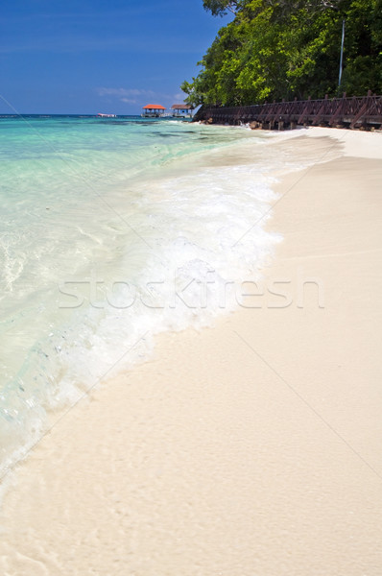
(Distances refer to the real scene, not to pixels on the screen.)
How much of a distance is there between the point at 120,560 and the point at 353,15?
1198 inches

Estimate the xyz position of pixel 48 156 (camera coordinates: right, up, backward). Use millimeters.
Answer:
(-4114, 3781, -11562)

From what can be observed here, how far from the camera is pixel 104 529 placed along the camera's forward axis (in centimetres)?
122

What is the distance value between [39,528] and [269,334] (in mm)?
1555

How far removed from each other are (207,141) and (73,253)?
1602cm

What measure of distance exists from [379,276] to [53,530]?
2.71 m

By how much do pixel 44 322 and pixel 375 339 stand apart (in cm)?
195

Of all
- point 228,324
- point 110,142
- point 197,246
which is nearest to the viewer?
point 228,324

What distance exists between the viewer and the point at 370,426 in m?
1.68

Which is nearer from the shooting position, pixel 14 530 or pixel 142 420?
pixel 14 530

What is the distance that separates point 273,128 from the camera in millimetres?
30625

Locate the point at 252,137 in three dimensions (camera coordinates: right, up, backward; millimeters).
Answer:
(3095, 7511, -20031)

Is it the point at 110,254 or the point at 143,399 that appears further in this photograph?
the point at 110,254

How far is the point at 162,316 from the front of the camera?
255 cm

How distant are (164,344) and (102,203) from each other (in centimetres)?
426

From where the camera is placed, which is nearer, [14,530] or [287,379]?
[14,530]

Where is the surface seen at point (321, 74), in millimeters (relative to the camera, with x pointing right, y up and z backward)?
(9196, 15101, -28328)

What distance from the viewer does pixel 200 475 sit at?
4.69 feet

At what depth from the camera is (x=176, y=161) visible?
11.1 m

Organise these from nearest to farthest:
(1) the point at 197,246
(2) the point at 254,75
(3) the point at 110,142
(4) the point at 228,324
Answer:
(4) the point at 228,324 < (1) the point at 197,246 < (3) the point at 110,142 < (2) the point at 254,75

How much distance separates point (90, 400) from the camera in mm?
1814

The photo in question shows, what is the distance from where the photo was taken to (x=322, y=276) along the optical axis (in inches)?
122

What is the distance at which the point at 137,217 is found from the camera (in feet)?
16.0
